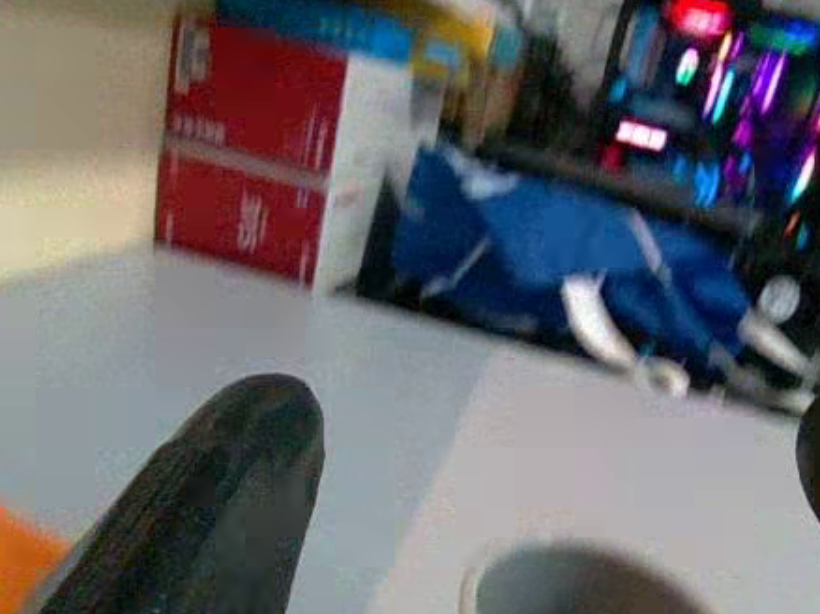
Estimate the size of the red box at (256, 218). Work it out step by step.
Physical size ≈ 14.8 cm
Edges: (159, 192), (318, 235)
Apparent size = √((318 - 159)² + (235 - 192)²) = 165 px
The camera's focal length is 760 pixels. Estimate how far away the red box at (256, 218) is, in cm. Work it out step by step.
Depth = focal length · physical size / apparent size = 760 · 14.8 / 165 = 68.2 cm
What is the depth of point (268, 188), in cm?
64.6
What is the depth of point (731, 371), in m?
0.728
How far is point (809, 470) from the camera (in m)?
0.100
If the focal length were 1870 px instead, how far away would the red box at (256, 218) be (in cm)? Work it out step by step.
Depth = focal length · physical size / apparent size = 1870 · 14.8 / 165 = 167.7 cm
